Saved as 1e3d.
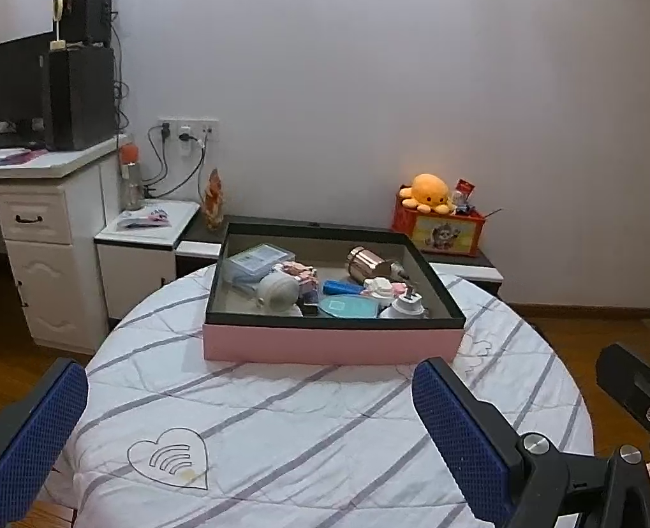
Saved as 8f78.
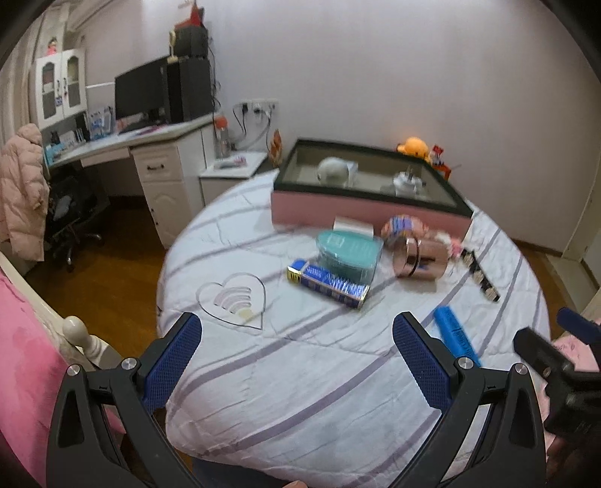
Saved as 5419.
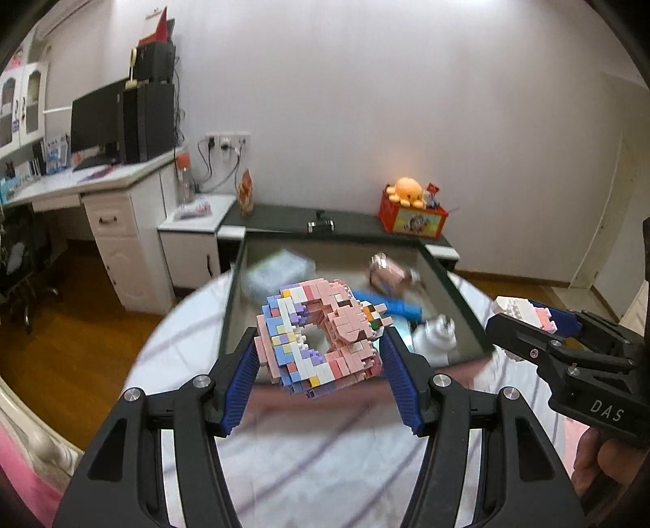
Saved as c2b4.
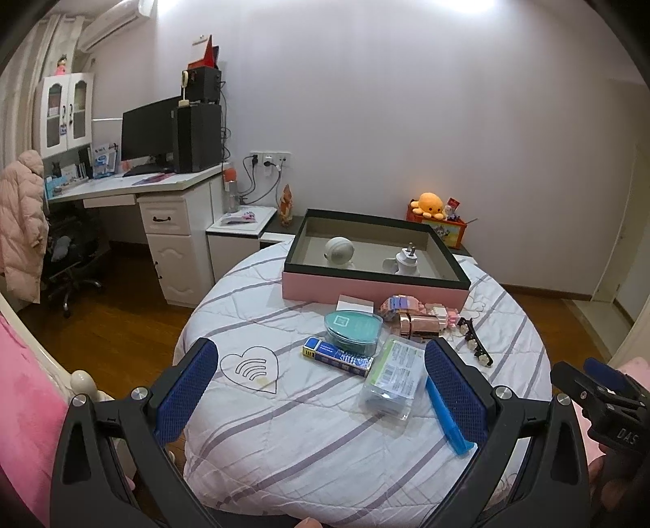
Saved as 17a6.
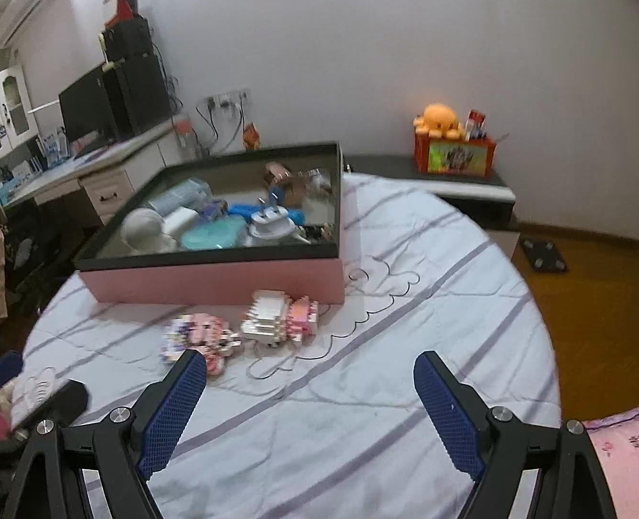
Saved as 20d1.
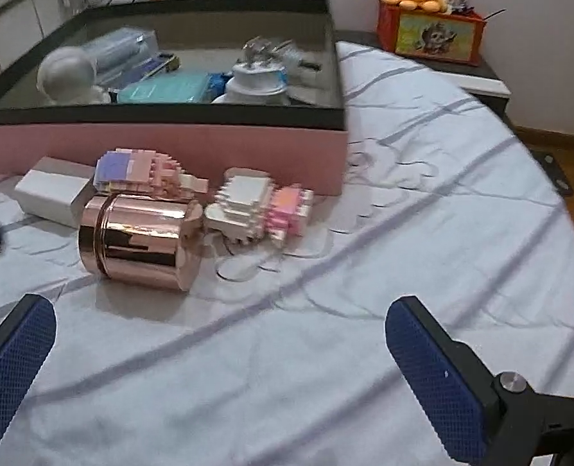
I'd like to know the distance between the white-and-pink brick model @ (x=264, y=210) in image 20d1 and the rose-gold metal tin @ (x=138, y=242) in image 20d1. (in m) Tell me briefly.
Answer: ~0.07 metres
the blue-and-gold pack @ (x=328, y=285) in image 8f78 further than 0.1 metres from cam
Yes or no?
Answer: Yes
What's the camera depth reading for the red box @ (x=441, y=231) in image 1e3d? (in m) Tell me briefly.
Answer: 1.43 metres, roughly.
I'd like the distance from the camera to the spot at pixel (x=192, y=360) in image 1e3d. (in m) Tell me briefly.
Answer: Depth: 0.38 metres.
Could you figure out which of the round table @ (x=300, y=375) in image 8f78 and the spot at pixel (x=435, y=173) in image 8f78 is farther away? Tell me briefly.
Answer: The spot at pixel (x=435, y=173) in image 8f78, it's more distant.
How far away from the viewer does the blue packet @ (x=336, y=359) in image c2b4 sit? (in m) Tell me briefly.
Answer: Maybe 0.26 metres.
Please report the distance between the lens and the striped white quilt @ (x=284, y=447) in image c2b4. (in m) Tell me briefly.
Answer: Close to 0.18 metres.
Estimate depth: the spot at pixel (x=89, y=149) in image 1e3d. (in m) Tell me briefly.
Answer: The spot at pixel (x=89, y=149) in image 1e3d sits about 1.10 metres away.
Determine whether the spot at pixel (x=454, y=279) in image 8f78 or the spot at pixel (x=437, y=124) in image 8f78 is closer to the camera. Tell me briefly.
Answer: The spot at pixel (x=454, y=279) in image 8f78, by the look of it.
